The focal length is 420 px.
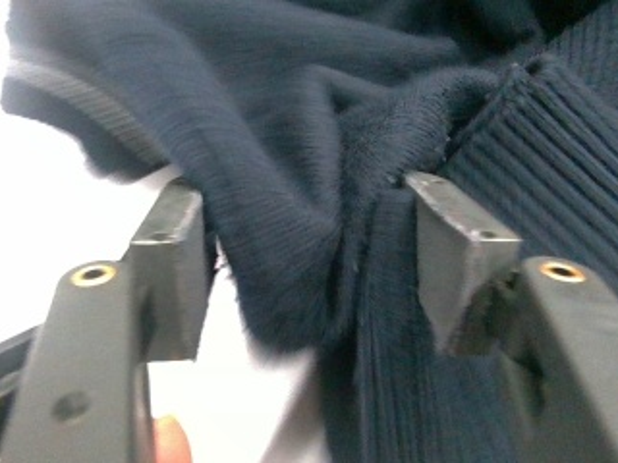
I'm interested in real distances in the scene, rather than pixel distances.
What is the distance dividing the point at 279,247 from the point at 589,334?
6.3cm

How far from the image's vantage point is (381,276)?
10.7cm

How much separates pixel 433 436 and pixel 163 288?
79mm

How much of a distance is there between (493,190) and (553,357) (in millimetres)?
60

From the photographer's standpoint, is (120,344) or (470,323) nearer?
(120,344)

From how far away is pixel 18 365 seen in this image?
65mm

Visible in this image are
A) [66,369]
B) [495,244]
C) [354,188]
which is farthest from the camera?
[354,188]

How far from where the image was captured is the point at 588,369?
58 millimetres

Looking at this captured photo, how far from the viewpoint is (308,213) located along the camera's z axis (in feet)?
0.345

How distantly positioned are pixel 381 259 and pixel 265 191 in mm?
33

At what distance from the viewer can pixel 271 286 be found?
4.05 inches

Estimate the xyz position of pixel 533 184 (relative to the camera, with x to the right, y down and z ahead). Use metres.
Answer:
(0.057, -0.012, 0.111)

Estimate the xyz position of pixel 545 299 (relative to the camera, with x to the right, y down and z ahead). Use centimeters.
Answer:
(3.8, 1.1, 7.0)

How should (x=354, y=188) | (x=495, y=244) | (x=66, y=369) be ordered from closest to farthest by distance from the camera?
(x=66, y=369) → (x=495, y=244) → (x=354, y=188)

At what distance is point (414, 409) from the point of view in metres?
0.109

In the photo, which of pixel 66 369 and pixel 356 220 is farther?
pixel 356 220

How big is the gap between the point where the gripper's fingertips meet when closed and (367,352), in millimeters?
40

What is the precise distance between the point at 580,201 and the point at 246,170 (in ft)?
0.279

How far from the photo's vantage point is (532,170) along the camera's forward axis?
0.110m

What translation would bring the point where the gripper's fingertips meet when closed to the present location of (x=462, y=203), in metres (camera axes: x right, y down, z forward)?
(0.035, -0.002, -0.014)

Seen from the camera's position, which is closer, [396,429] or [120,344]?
[120,344]

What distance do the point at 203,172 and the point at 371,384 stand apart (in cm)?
7.0

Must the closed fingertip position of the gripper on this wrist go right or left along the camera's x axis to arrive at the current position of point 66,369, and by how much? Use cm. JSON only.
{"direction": "left", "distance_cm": 3.1}

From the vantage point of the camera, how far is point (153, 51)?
0.115 m

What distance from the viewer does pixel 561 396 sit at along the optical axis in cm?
6.0

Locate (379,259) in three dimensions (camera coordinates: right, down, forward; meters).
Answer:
(0.017, 0.007, 0.107)
